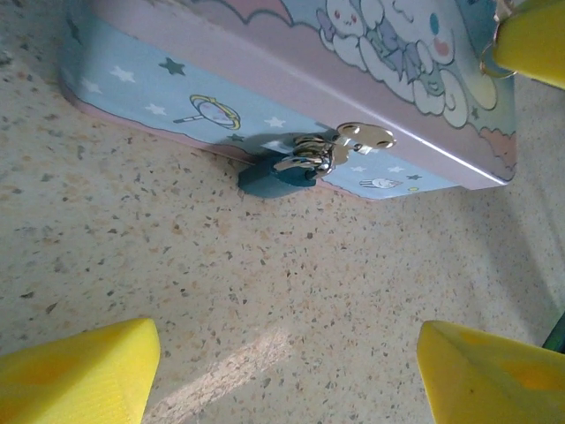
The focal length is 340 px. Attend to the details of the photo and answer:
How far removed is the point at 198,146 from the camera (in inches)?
5.49

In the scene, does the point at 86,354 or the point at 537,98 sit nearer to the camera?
the point at 86,354

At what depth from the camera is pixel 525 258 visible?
32.7 cm

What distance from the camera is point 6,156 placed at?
106mm

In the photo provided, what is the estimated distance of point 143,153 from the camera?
0.428 feet

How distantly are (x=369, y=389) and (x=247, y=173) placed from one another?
135 millimetres

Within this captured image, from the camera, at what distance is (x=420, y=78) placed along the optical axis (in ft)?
0.365

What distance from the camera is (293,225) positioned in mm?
169

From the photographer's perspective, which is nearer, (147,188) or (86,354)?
(86,354)

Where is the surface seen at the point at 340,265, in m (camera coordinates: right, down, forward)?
(0.031, 0.029, 0.184)

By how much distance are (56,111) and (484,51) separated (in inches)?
6.36

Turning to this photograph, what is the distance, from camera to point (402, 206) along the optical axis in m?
0.222

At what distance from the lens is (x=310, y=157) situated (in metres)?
0.122

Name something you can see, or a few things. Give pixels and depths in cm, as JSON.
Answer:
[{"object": "padlock", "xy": [275, 179], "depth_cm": 13.4}, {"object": "cartoon-printed tin", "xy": [265, 71], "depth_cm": 8.0}]

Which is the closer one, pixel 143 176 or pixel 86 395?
pixel 86 395

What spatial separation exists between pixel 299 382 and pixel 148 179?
11.4 centimetres

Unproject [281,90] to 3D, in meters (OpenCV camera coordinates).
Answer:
(0.000, -0.031, 0.088)

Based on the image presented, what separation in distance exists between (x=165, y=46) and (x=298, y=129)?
0.160ft
